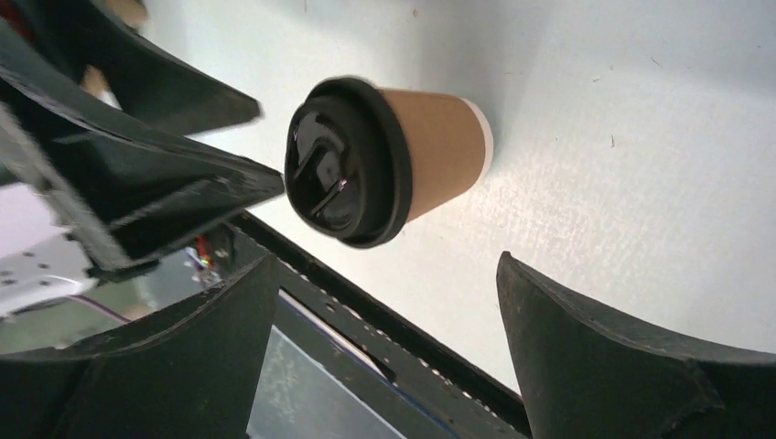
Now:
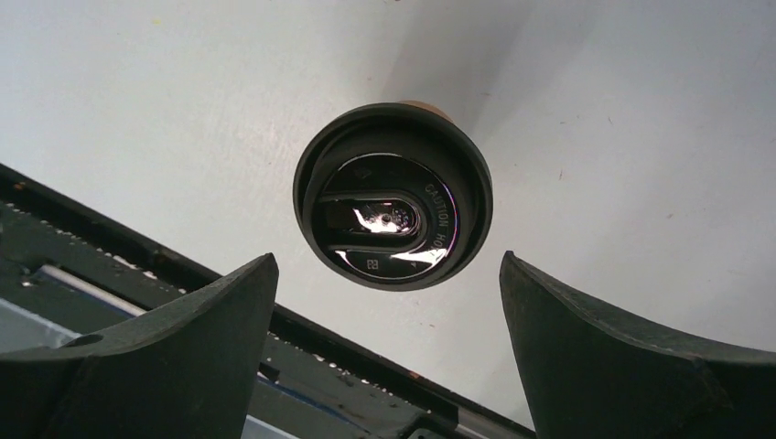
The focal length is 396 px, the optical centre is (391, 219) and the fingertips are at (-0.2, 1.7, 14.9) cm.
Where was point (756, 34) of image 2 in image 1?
out of view
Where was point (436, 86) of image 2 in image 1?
[459, 77]
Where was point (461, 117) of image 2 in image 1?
[488, 104]
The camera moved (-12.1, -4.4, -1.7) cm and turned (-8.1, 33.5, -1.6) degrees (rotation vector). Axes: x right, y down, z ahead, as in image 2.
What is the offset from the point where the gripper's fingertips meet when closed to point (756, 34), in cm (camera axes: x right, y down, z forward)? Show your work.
Same point in image 1: out of view, so can't triangulate
Depth: about 20.1 cm
Right of the camera: about 18.7 cm
Down from the camera: about -9.5 cm
From the fingertips = (right, down, depth) - fingertips = (18.7, -9.5, 20.1) - (-0.2, 1.7, 14.9) = (18.9, -11.2, 5.2) cm
Between the fingers? no
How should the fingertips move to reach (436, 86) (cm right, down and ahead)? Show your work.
Same point in image 1: (459, 77)
Lens distortion: small
Without the rotation = (459, 77) rotated by (8.1, -33.5, 1.6) degrees = (218, -7)
Disparity in x = 218 - 436 = -218 px
Pixels from centre = 218 - 391 = -173 px
Depth = (focal length * move right - pixels from centre * move ahead) / disparity = (396 * (-12.1) - (-173) * (-1.7)) / (-218) = (-4791.6 - 294.1) / (-218) = -5085.7 / (-218) = 23.3 cm
Right of the camera = (x - centre x) * depth / focal length = (436 - 391) * 23.3 / 396 = 2.6 cm
Down from the camera = (y - centre y) * depth / focal length = (86 - 219) * 23.3 / 396 = -7.8 cm
From the fingertips = (right, down, depth) - fingertips = (2.6, -7.8, 23.3) - (-0.2, 1.7, 14.9) = (2.8, -9.5, 8.4) cm
Between the fingers? no
